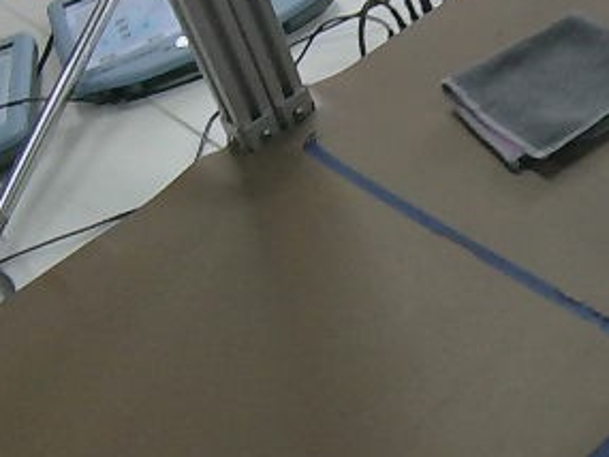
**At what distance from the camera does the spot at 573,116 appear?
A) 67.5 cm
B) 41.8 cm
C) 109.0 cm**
A

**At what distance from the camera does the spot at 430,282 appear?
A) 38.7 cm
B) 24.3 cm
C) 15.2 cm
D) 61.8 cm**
D

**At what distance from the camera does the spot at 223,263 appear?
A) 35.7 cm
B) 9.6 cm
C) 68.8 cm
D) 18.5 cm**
C

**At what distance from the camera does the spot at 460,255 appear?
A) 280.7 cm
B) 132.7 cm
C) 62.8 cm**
C

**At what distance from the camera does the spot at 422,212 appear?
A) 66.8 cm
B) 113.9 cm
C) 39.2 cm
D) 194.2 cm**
A

